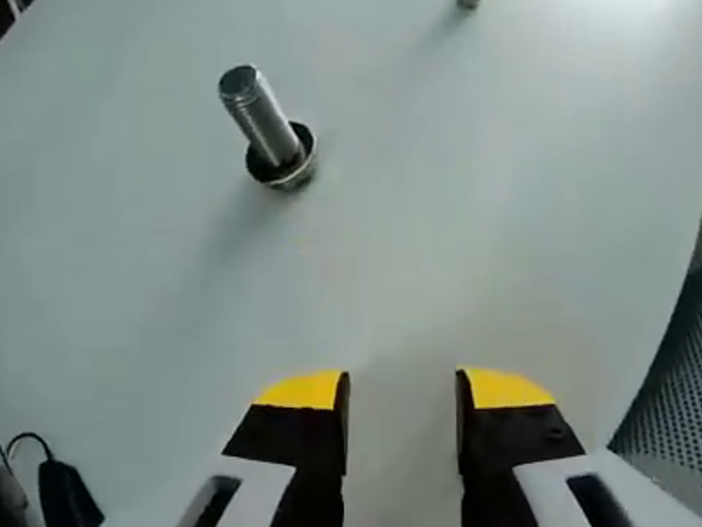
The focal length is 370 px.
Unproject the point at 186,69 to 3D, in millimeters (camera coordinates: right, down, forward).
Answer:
(-127, -136, 228)

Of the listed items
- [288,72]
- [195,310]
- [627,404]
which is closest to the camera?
[627,404]

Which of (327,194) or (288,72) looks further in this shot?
(288,72)

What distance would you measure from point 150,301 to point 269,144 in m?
0.110

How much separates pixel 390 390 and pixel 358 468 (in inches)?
1.54

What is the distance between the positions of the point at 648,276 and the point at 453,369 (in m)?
0.107

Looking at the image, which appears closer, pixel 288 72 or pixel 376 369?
pixel 376 369

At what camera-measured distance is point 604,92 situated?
0.542 feet

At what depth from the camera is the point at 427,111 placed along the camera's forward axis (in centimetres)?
18.2

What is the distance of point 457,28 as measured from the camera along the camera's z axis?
19.5 centimetres

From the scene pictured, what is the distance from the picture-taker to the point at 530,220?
0.158 m

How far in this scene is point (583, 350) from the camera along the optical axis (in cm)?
13.9

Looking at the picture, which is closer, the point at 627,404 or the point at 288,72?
the point at 627,404

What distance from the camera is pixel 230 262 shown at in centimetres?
18.0

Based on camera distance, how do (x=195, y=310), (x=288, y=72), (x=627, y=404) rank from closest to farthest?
(x=627, y=404) < (x=195, y=310) < (x=288, y=72)

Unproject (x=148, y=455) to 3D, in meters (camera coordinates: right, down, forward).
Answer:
(-0.113, 0.109, 0.162)

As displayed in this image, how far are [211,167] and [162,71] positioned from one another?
0.120 m

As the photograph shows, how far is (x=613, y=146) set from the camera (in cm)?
15.7

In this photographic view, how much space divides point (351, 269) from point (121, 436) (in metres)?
0.168

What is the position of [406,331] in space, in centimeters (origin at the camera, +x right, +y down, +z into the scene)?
(2.3, 2.9, 15.7)

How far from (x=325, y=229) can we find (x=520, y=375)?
0.111 m

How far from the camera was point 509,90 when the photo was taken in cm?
17.7

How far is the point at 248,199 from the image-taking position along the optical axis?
0.187m
